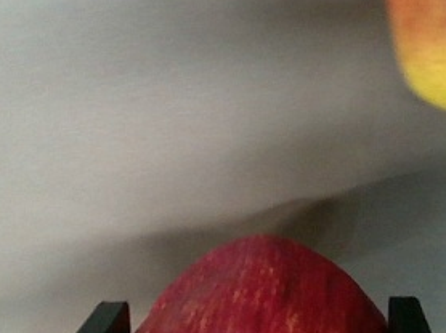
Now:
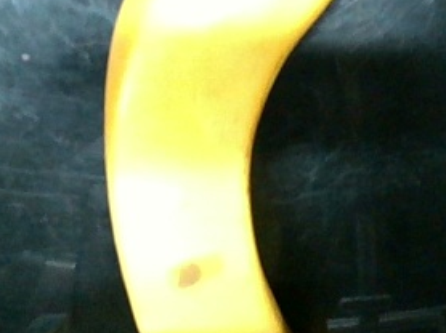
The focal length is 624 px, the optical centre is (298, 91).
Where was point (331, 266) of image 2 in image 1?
out of view
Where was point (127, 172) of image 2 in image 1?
out of view
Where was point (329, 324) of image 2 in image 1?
out of view
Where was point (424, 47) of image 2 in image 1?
out of view
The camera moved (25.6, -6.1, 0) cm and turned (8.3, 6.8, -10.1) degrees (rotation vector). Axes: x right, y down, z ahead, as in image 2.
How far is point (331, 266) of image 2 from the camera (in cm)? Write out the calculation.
In image 1: out of view, so can't triangulate
Depth ≈ 17.6 cm
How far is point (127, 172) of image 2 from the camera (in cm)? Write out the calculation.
In image 1: out of view, so can't triangulate
Depth ≈ 13.0 cm
